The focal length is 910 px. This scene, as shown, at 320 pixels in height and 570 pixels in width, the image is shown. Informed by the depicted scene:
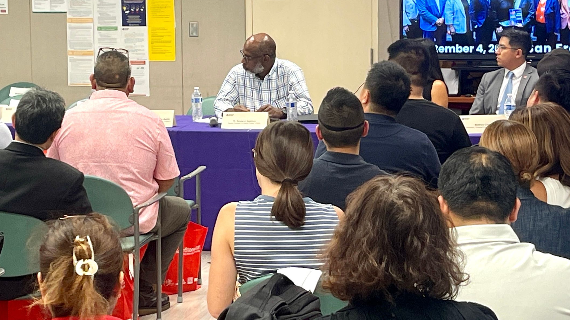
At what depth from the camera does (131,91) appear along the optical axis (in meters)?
4.61

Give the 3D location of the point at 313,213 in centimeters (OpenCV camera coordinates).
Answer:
(9, 16, 277)

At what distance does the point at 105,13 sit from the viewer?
27.0ft

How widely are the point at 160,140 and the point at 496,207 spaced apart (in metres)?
2.49

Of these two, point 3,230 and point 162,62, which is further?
point 162,62

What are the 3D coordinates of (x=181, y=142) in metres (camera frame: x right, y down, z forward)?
(-0.61, -0.10, 5.41)

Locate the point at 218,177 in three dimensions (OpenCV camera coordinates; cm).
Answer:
(-40, 10, 544)

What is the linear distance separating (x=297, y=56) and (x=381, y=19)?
31.5 inches

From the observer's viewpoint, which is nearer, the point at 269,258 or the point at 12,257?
the point at 269,258

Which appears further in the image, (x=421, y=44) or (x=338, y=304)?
(x=421, y=44)

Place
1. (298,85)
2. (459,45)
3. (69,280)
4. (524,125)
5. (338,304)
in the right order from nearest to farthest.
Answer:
(69,280) → (338,304) → (524,125) → (298,85) → (459,45)

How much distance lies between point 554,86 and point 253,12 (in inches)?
163

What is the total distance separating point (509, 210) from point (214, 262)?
3.19ft

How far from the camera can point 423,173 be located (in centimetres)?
392

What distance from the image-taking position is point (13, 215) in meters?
3.46

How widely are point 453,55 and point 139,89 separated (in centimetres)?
287

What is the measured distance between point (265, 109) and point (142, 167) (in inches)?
60.8

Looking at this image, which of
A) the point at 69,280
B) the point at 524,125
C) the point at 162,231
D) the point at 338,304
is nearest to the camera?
the point at 69,280

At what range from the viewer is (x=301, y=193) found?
3.24m

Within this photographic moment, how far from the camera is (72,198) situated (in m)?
3.65

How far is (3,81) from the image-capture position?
27.8ft

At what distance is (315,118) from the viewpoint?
5.65 meters

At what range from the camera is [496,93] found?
5996 mm
